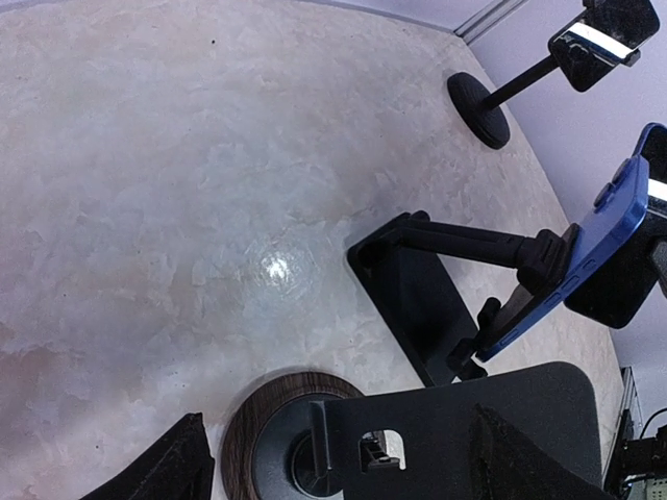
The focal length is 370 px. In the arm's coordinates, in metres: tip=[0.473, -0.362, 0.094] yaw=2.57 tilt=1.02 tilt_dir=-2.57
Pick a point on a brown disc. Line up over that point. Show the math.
Brown disc: pixel (276, 393)
Spot straight below the gripper: (240, 421)
Offset right in the picture ≈ 0.018 m
Offset up in the picture ≈ 0.014 m
Picture right, in the arm's axes = (cos(yaw), sin(yaw)) = (cos(2.57), sin(2.57)) = (-0.841, 0.541)
Picture up, in the arm's axes = (-sin(yaw), cos(yaw)) = (-0.541, -0.841)
Move = offset right × picture right + offset up × picture up = 0.018 × (-0.841, 0.541) + 0.014 × (-0.541, -0.841) = (-0.023, -0.002) m
Target = tip + move = (0.473, -0.362) + (-0.023, -0.002) = (0.450, -0.364) m
Length of the move = √((-0.023)² + (-0.002)²) = 0.023 m
Lined up already (within 0.02 m)? 0.023 ≥ 0.02, so no
